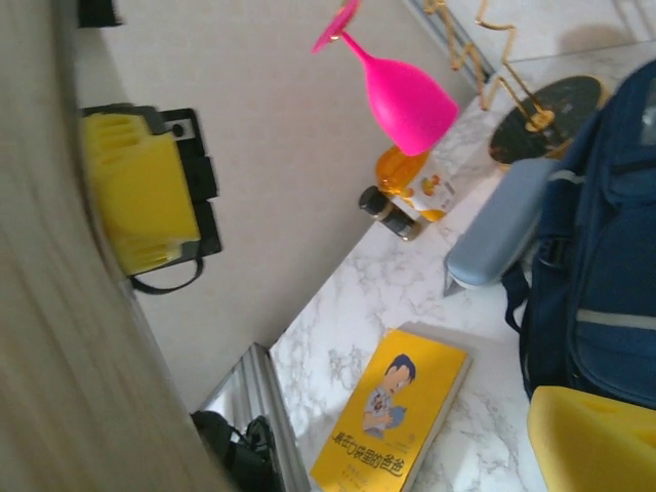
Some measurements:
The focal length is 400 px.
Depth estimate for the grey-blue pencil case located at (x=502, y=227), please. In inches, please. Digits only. 17.9
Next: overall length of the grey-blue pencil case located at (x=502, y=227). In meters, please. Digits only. 0.176
